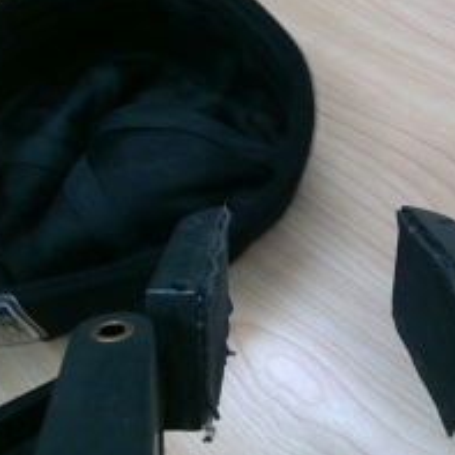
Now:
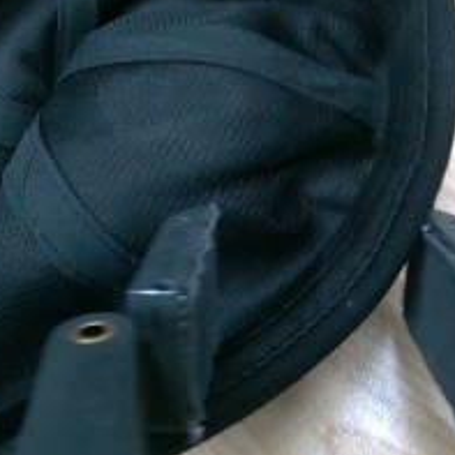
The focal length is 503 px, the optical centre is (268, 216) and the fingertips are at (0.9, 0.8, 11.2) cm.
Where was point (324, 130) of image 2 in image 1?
[246, 171]
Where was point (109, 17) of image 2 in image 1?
[126, 99]
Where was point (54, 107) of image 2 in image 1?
[95, 148]
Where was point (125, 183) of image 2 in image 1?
[134, 191]
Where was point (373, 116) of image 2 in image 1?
[275, 166]
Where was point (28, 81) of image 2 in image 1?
[73, 133]
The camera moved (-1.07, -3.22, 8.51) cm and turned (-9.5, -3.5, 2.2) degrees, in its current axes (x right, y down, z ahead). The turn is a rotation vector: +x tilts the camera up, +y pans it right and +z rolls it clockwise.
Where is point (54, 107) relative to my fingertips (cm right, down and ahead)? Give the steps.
Match in image 1: (95, 148)
Lens distortion: small
Without the rotation = (95, 148) rotated by (9.5, 3.5, -2.2) degrees = (119, 69)
Disparity in x = 119 - 54 = 65 px
Pixels from centre = 119 - 268 = -149 px
Depth = (focal length * move right - pixels from centre * move ahead) / disparity = (503 * (-1.07) - (-149) * 8.51) / 65 = (-538.21 - (-1267.99)) / 65 = 729.78 / 65 = 11.2 cm
Right of the camera = (x - centre x) * depth / focal length = (54 - 268) * 11.2 / 503 = -4.8 cm
Down from the camera = (y - centre y) * depth / focal length = (107 - 216) * 11.2 / 503 = -2.4 cm
From the fingertips = (right, down, depth) - fingertips = (-4.8, -2.4, 11.2) - (0.9, 0.8, 11.2) = (-5.7, -3.2, 0.0) cm
Would the fingertips close on that exact spot? no
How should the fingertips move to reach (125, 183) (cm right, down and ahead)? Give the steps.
Match in image 1: (134, 191)
Lens distortion: small
Without the rotation = (134, 191) rotated by (9.5, 3.5, -2.2) degrees = (162, 112)
Disparity in y = 112 - 183 = -71 px
Pixels from centre = 112 - 216 = -104 px
Depth = (focal length * move down - pixels from centre * move ahead) / disparity = (503 * (-3.22) - (-104) * 8.51) / (-71) = (-1619.66 - (-885.04)) / (-71) = -734.62 / (-71) = 10.3 cm
Right of the camera = (x - centre x) * depth / focal length = (125 - 268) * 10.3 / 503 = -2.9 cm
Down from the camera = (y - centre y) * depth / focal length = (183 - 216) * 10.3 / 503 = -0.7 cm
From the fingertips = (right, down, depth) - fingertips = (-2.9, -0.7, 10.3) - (0.9, 0.8, 11.2) = (-3.8, -1.5, -0.9) cm
Would the fingertips close on that exact spot? maybe
